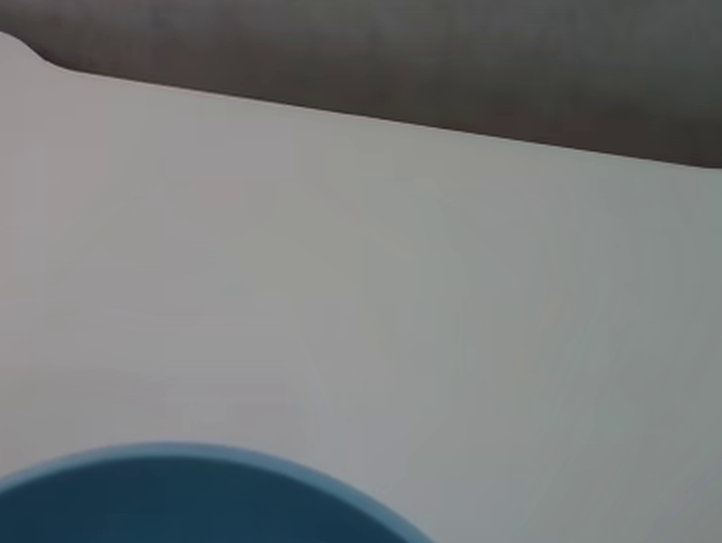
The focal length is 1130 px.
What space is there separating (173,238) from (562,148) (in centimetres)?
17.4

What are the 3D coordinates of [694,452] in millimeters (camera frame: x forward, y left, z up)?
(378, -108, -59)

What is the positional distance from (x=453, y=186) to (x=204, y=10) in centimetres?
16.6

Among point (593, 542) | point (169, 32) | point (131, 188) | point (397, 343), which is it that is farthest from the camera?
point (169, 32)

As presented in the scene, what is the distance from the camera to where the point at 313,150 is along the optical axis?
504 millimetres

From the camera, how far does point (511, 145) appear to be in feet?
1.65

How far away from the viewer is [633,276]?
1.450 feet

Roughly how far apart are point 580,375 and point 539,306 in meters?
0.04

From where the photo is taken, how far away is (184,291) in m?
0.44

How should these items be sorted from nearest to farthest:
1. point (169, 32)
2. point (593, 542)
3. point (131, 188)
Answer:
point (593, 542) → point (131, 188) → point (169, 32)

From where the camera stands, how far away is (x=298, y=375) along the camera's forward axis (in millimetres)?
404

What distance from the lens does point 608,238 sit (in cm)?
45.8

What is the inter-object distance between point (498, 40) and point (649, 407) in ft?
0.67

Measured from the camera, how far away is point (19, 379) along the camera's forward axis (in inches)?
15.84

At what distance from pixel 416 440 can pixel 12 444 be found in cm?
13.7

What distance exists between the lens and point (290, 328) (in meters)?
0.42

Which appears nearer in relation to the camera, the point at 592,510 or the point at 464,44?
the point at 592,510

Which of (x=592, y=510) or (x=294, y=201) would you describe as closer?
(x=592, y=510)

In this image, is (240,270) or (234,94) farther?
(234,94)

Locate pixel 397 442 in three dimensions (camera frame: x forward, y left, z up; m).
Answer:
(0.381, -0.012, -0.057)

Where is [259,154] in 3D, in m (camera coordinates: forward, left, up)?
(0.502, 0.045, 0.052)

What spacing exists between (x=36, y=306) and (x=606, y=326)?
215 mm

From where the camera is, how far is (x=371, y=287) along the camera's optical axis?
438 mm
